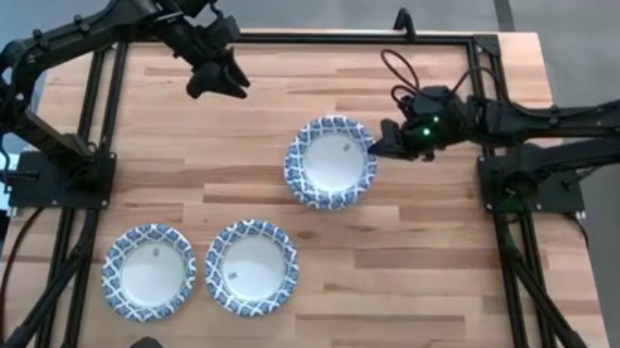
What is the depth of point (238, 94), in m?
0.866
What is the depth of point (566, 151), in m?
0.842
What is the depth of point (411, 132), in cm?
89.5
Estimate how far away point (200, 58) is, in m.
0.832
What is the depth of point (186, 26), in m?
0.822
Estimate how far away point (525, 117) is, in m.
0.778
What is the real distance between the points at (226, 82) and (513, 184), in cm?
58.3
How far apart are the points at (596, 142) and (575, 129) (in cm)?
11.0
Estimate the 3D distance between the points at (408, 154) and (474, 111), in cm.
17.7
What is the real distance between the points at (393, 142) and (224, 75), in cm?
32.0
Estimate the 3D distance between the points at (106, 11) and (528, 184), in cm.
81.5
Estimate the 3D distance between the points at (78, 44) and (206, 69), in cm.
19.4
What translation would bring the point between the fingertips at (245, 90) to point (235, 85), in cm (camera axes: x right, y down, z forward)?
-1.5, -0.6, -3.9
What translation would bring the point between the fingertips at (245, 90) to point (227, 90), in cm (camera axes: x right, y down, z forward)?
-2.9, 0.2, -3.5
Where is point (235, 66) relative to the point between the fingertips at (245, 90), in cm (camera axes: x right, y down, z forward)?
-2.0, -4.5, 0.3
